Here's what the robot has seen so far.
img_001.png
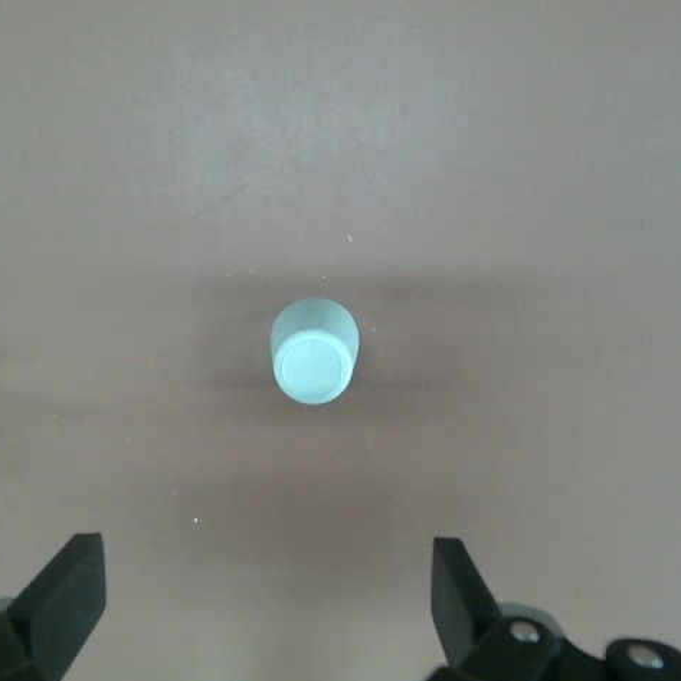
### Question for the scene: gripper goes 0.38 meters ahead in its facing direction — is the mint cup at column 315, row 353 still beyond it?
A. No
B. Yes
A

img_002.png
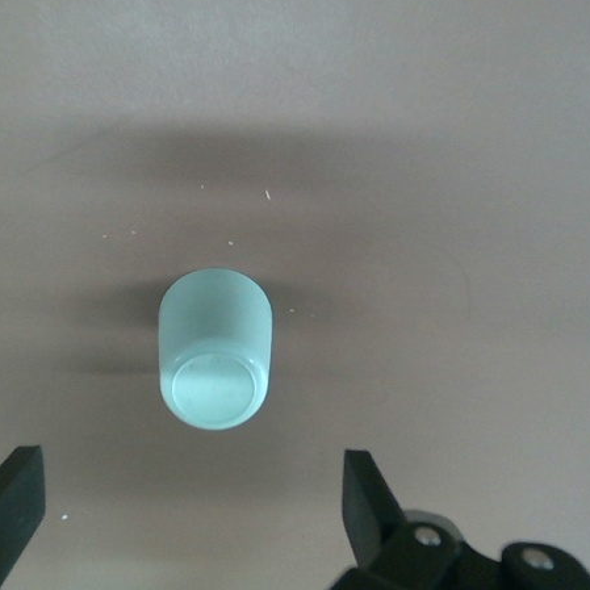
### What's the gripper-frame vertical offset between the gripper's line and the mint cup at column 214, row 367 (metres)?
up by 0.004 meters

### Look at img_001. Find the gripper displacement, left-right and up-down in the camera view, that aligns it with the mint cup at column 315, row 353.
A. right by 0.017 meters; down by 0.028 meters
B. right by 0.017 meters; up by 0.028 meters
B

